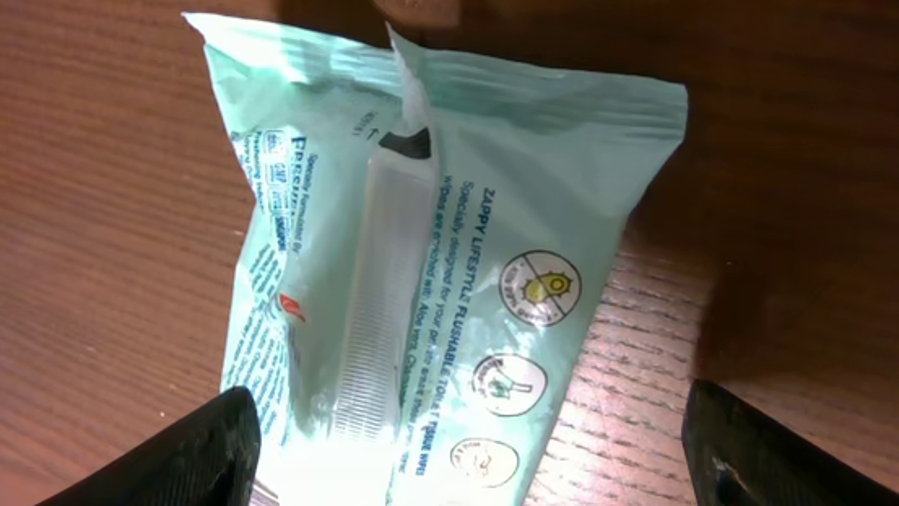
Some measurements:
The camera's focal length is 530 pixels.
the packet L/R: right
